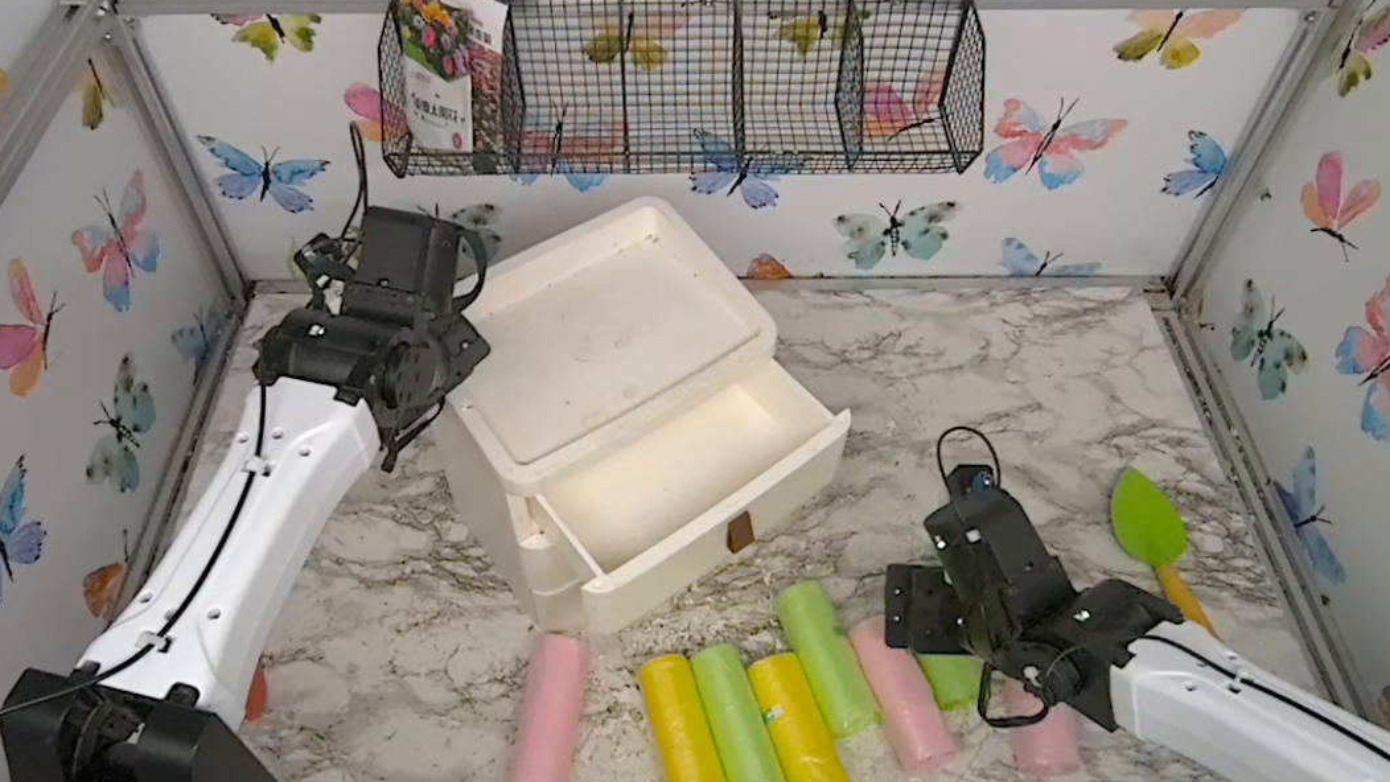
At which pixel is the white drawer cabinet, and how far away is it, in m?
(626, 402), 0.812 m
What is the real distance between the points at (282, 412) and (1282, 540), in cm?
102.1
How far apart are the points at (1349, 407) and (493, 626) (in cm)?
85.3
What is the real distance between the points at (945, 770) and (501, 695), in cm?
39.7
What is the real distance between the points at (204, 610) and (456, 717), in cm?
48.1
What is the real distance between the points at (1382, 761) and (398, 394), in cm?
53.3
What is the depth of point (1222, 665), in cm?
55.0
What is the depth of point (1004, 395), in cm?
113.2
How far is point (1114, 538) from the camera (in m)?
1.010
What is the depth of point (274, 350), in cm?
55.6
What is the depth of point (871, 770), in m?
0.862
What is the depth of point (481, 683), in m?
0.914
